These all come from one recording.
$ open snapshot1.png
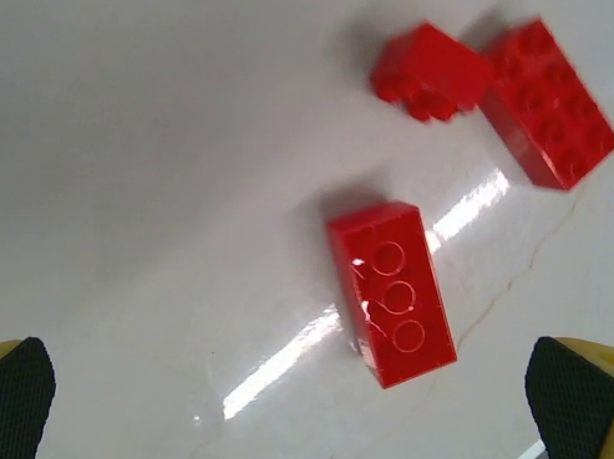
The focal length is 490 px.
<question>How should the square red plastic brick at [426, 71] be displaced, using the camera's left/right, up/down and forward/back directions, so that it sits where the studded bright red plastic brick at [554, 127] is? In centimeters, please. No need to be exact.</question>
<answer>right by 6, down by 2 and forward by 2</answer>
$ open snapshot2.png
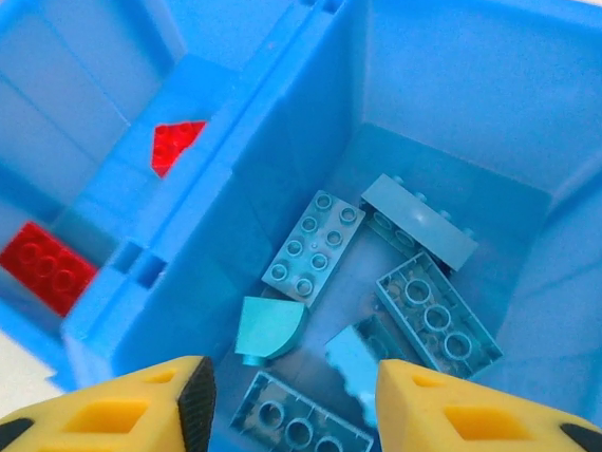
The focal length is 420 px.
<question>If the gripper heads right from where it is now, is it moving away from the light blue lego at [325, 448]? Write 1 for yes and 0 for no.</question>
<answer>0</answer>
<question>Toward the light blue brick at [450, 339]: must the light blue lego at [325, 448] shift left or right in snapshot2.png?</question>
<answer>right</answer>
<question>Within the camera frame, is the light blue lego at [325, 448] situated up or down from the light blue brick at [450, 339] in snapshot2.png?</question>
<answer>down</answer>
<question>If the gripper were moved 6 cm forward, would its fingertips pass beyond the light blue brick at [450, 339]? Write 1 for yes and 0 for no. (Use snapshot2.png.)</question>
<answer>0</answer>
